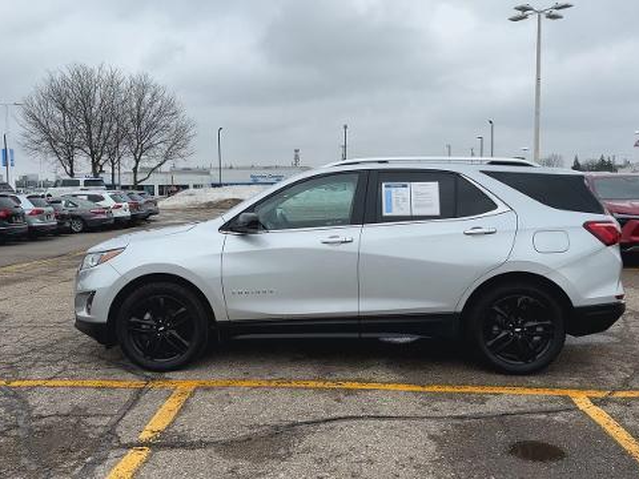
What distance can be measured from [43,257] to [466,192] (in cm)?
1299

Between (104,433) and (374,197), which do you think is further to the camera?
(374,197)

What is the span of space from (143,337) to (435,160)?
9.24 feet

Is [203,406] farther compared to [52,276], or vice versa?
[52,276]

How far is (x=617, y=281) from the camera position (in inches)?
218

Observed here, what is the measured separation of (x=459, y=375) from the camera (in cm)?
552

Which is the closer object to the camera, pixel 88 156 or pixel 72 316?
pixel 72 316

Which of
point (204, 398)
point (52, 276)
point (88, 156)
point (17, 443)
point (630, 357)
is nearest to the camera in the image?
point (17, 443)

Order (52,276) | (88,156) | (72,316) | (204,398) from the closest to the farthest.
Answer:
(204,398) < (72,316) < (52,276) < (88,156)

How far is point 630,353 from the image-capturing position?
20.4 ft

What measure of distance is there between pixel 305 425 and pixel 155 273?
1841 mm

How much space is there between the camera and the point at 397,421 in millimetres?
4543

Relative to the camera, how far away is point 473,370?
5.66 meters

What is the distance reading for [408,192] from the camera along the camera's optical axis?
18.3ft

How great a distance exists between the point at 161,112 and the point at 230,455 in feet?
166

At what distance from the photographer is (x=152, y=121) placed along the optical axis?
5181 centimetres

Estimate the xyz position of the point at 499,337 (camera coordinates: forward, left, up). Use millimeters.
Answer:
(5499, -1431, -776)

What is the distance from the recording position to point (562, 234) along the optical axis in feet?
17.9

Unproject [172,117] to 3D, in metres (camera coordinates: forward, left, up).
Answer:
(53.04, 11.29, 9.35)

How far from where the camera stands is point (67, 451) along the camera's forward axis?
4.07 meters

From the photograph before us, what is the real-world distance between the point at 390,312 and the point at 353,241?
63 cm

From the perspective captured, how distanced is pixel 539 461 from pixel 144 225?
95.5 ft

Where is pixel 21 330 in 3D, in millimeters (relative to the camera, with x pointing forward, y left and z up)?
(7343, 3168, -971)
